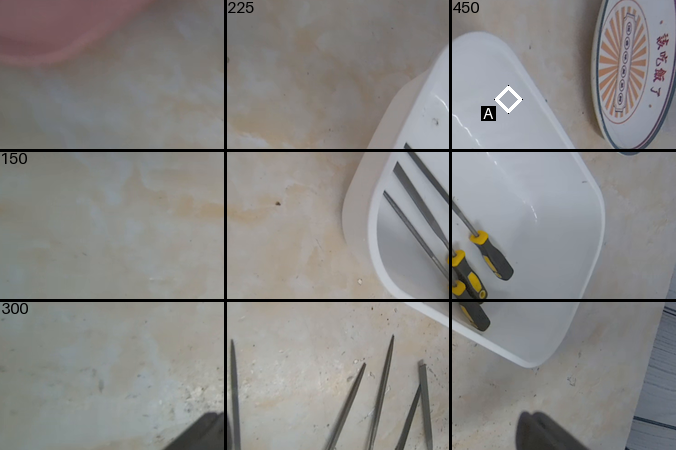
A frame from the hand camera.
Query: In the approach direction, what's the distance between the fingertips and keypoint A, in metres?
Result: About 0.177 metres
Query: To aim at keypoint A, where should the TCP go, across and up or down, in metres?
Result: Right: 0.106 metres, up: 0.075 metres
